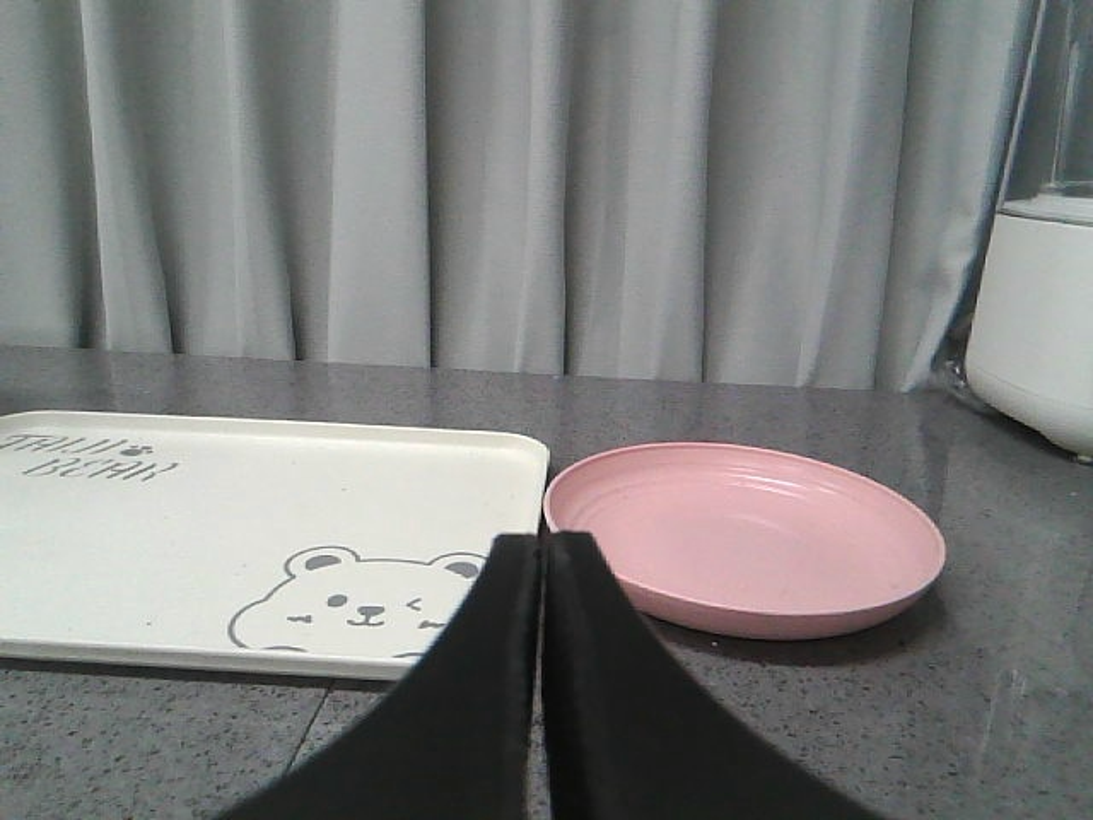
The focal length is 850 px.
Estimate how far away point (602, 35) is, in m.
0.735
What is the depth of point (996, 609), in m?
0.415
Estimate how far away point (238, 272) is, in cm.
79.6
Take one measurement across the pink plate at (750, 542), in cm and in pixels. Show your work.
Actual span ≈ 19.0 cm
Endpoints: (545, 512), (940, 571)
Apparent span = sqrt((940 - 545)^2 + (571 - 512)^2) = 399 px
